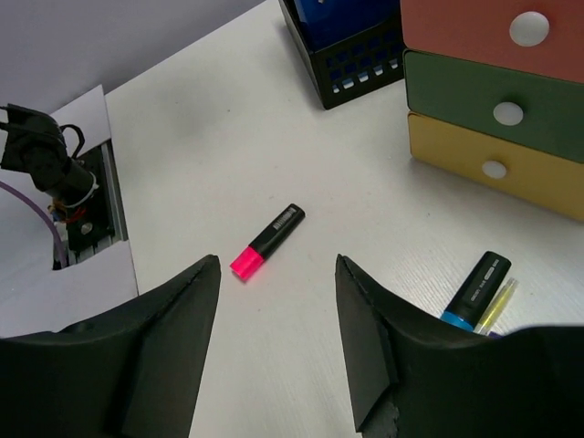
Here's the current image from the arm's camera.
Moving straight along its axis, the tool tip reaches the level of the pink-and-black highlighter pen near [266, 241] after 15.9 centimeters.
Horizontally, the pink-and-black highlighter pen near [266, 241] is offset from the gripper to the left.
